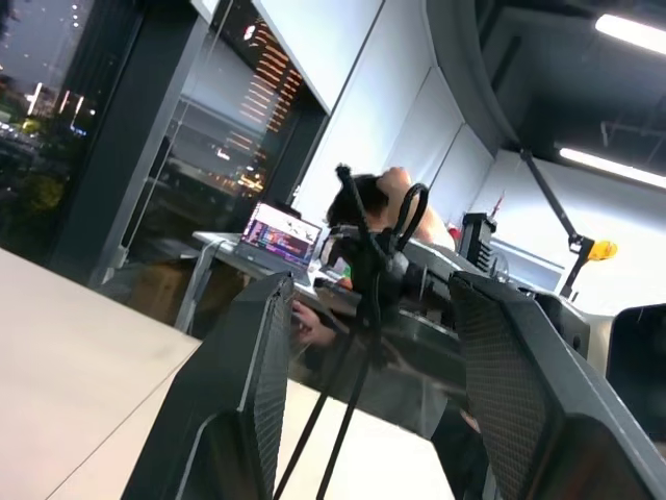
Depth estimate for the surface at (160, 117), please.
The depth is 1285 millimetres.
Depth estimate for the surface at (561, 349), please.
The depth is 68 millimetres.
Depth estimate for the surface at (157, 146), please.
The depth is 1321 millimetres.
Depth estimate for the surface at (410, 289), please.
The depth is 142 millimetres.
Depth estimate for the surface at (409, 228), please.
The depth is 156 millimetres.
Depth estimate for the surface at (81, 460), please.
The depth is 325 millimetres.
